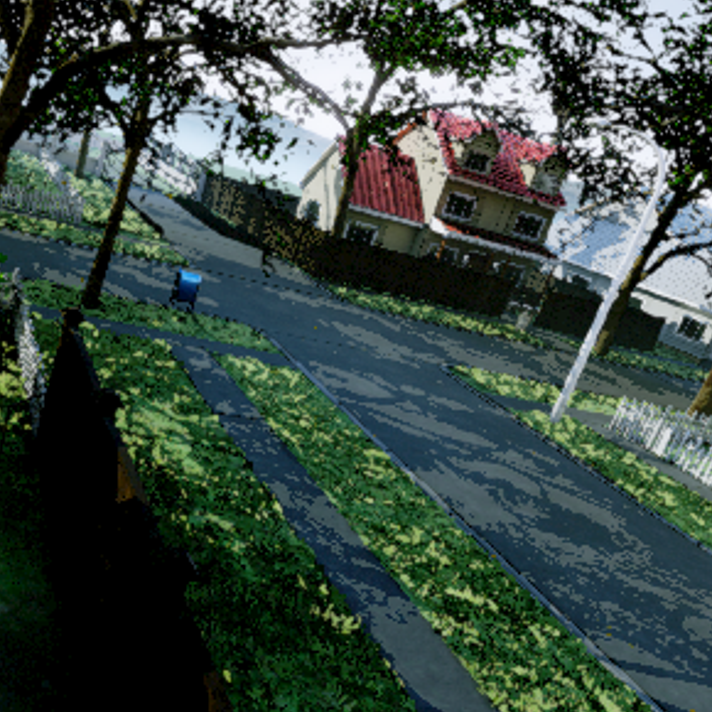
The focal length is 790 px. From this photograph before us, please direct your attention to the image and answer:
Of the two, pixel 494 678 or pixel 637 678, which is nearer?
pixel 494 678

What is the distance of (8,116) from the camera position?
11.3 meters

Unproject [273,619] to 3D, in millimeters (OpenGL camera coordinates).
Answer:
(-1062, -3330, -9764)

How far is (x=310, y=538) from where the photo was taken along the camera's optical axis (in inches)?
491

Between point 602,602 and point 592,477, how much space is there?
7.58 metres

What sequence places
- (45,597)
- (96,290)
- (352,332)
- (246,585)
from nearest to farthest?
1. (45,597)
2. (246,585)
3. (96,290)
4. (352,332)

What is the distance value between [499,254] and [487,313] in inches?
256

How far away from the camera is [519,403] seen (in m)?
27.0

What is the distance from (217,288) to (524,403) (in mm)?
11486

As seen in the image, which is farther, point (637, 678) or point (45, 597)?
point (637, 678)

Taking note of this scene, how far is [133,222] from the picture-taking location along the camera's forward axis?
122 feet

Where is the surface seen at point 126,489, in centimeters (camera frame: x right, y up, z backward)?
(-209, -122, -686)

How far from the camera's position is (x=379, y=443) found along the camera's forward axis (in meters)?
18.6

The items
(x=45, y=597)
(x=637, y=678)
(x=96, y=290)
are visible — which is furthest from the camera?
(x=96, y=290)

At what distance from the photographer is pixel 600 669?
12.2 meters

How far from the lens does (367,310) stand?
1371 inches

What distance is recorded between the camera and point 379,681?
960cm

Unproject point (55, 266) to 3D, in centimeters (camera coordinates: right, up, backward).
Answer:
(-979, 293, -2433)

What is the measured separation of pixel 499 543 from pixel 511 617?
9.19 ft

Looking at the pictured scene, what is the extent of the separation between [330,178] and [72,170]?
17847mm

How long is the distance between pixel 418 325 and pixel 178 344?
16.7 meters

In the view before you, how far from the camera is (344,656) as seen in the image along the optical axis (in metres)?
9.76

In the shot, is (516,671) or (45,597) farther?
(516,671)
